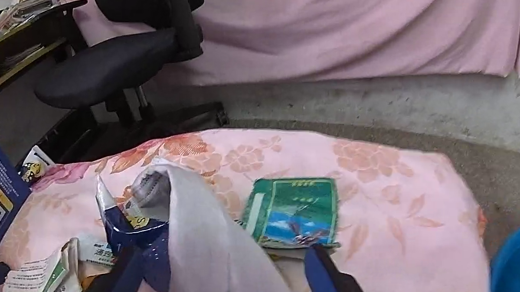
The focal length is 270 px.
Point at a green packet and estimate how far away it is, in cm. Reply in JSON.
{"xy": [287, 212], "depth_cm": 18.4}
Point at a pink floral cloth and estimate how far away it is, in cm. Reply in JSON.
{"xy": [410, 223], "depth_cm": 15.8}
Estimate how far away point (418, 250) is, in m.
0.141
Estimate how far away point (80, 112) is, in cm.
131.9
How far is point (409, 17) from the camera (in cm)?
56.1
